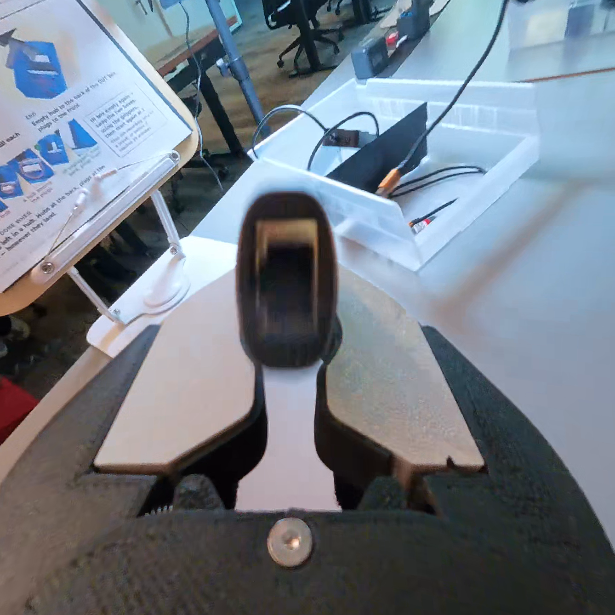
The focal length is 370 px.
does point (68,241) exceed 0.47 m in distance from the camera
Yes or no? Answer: No
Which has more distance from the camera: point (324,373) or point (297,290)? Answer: Point (324,373)
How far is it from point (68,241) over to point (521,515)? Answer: 0.417 m
